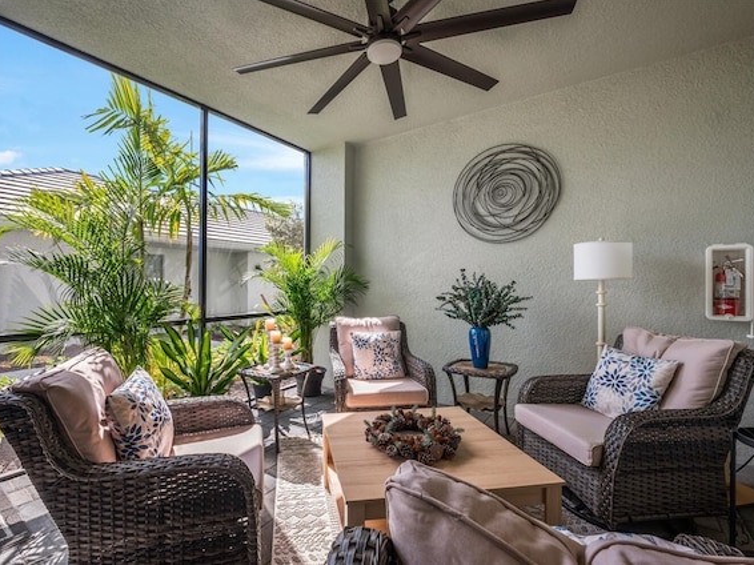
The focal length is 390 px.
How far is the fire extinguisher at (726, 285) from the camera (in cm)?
275.2
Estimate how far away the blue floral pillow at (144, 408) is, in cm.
156.2
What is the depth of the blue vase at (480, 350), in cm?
311.5
